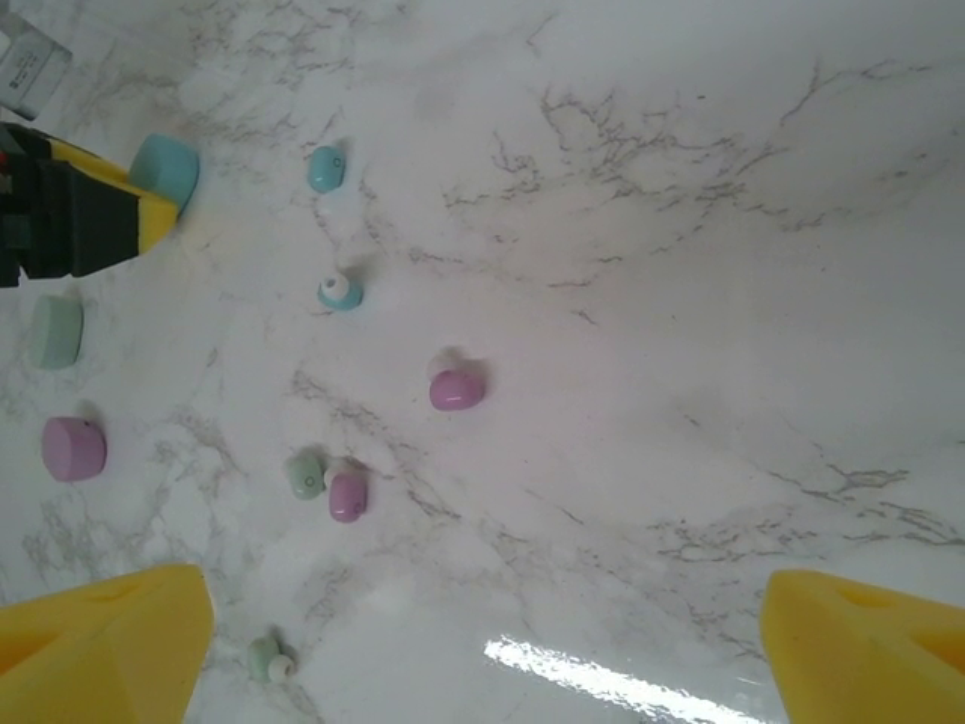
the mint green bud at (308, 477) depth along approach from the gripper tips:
6.2 in.
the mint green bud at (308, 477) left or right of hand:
Left.
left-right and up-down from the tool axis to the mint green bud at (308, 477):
Left by 3.3 in, down by 3.9 in.
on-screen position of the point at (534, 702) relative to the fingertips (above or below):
Below.
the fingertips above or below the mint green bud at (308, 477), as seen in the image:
Below.
